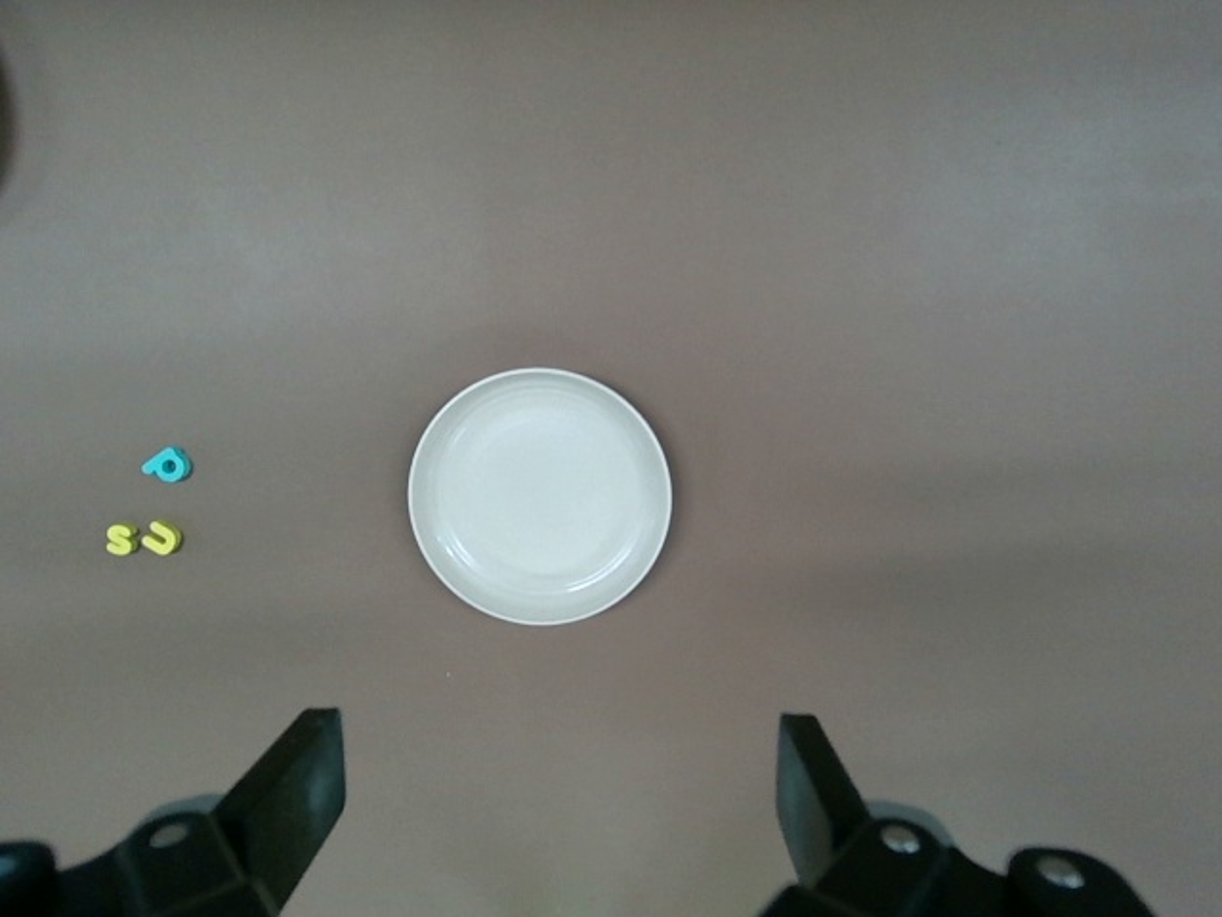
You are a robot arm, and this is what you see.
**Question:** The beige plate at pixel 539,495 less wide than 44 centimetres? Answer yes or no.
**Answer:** Yes

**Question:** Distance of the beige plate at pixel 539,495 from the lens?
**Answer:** 57.5 centimetres

